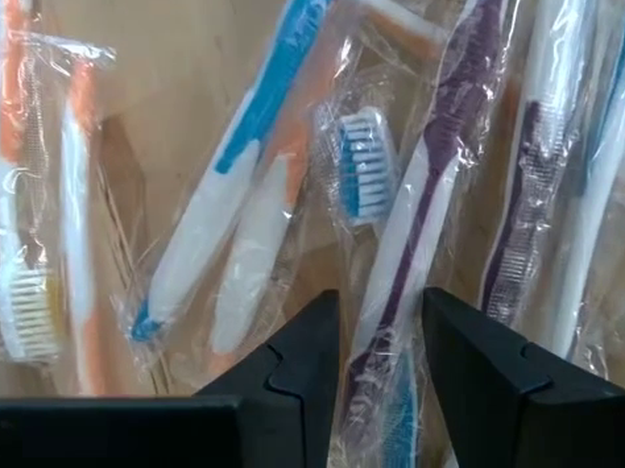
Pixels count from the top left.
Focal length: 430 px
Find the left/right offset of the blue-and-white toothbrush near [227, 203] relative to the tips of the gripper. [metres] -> Left: 0.042m
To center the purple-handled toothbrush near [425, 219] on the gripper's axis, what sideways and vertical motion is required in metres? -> Right: 0.008m; up: 0.022m
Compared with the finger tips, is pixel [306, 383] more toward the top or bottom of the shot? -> Bottom
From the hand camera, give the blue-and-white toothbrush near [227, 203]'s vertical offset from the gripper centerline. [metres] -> Up: 0.023m
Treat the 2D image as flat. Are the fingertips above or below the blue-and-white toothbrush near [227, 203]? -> Below
